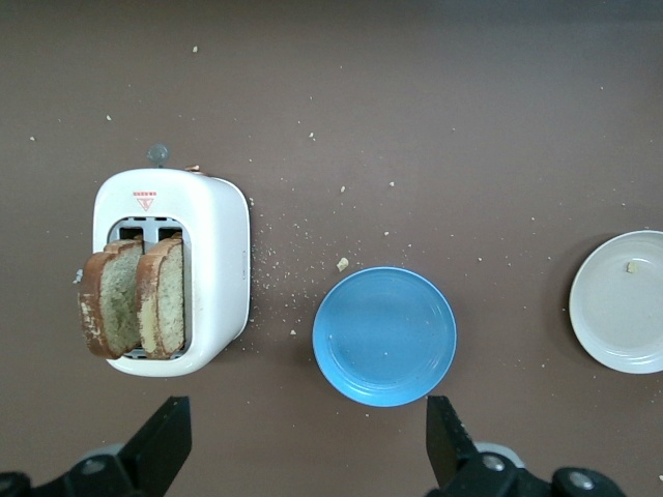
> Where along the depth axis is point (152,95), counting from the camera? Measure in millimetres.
553
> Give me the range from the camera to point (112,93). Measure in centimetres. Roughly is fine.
55
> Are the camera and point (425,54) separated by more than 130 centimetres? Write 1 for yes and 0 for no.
0
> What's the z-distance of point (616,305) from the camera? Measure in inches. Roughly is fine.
22
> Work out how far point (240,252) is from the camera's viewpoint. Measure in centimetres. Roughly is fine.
51
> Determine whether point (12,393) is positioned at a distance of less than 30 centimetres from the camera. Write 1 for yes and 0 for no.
0
